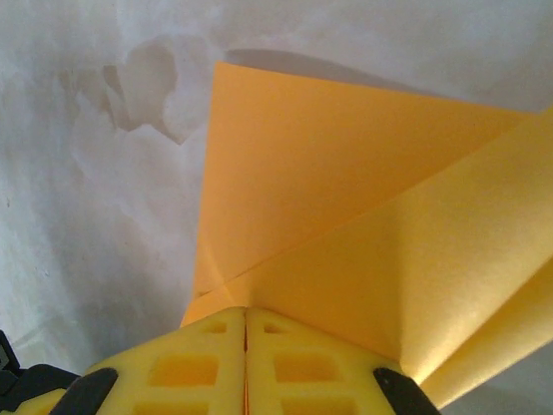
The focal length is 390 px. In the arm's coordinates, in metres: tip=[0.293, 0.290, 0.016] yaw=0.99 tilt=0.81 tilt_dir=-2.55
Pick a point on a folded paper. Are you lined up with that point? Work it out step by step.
Folded paper: at (344, 196)
Going straight down, the gripper lands at: (263, 318)
Error right in the picture ~ 0.022 m
Error up in the picture ~ 0.035 m
Picture right, in the arm's axes = (cos(yaw), sin(yaw)) = (cos(0.99), sin(0.99)) = (0.549, 0.836)
Picture up, in the arm's axes = (-sin(yaw), cos(yaw)) = (-0.836, 0.549)
Move = error right * picture right + error up * picture up = 0.022 * (0.549, 0.836) + 0.035 * (-0.836, 0.549) = (-0.017, 0.038) m
New position = tip + move = (0.293, 0.290) + (-0.017, 0.038) = (0.276, 0.328) m
Length of the move = sqrt((-0.017)**2 + 0.038**2) = 0.042 m
Lined up (within 0.02 m)? 0.042 >= 0.02, so no
